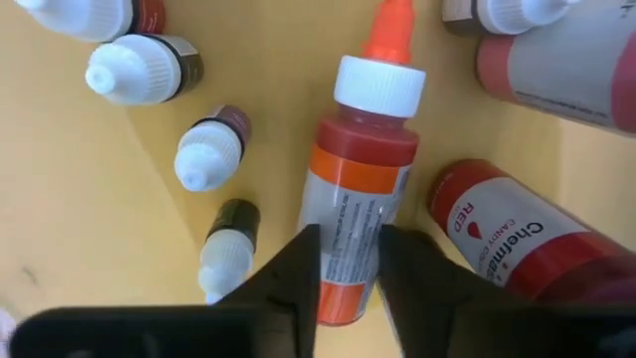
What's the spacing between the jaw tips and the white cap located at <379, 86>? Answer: approximately 4.9 centimeters
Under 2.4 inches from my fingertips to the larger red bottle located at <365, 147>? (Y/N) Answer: Y
